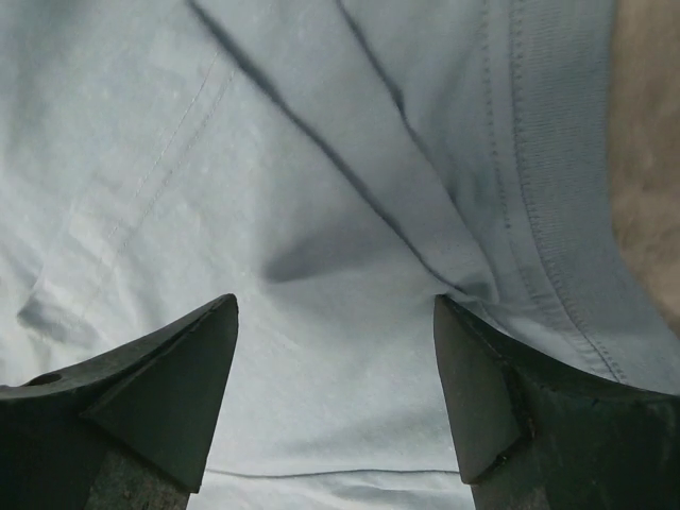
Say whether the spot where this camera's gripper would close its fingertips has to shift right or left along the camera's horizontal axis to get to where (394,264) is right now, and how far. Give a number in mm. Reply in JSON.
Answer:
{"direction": "right", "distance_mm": 22}

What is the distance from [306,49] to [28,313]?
0.229 meters

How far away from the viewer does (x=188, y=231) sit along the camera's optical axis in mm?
169

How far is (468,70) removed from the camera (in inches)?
4.38

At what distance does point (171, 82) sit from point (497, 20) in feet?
0.337

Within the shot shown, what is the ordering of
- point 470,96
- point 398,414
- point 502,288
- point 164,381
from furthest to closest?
point 398,414
point 502,288
point 470,96
point 164,381

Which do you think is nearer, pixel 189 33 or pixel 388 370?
pixel 189 33

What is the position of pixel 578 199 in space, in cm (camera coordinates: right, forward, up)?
(6.6, 11.9, 1.5)

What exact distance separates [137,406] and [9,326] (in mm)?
239

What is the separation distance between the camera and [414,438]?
0.191 meters

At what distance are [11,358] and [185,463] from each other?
0.247m

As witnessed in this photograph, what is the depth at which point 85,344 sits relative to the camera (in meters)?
0.235

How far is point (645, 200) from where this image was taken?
0.114 metres

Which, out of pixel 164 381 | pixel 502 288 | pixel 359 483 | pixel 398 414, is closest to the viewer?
pixel 164 381

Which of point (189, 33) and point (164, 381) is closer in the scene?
point (164, 381)

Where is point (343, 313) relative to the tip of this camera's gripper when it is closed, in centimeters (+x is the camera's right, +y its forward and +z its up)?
(0.3, 1.7, -0.6)

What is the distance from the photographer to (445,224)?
0.443 ft

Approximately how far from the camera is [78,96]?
0.153 meters

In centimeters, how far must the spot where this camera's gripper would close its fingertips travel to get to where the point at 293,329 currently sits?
3.8

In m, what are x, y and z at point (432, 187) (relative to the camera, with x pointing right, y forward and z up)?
(0.026, 0.130, 0.020)

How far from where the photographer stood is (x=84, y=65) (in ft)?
0.477

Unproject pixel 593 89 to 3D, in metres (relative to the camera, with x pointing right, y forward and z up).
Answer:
(0.062, 0.105, 0.041)

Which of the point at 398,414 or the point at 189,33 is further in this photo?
the point at 398,414

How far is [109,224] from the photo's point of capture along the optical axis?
18.1 cm

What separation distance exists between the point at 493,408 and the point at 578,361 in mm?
80

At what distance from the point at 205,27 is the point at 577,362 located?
166mm

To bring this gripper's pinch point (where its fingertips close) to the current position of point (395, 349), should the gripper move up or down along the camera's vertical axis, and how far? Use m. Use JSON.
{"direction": "down", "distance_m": 0.020}
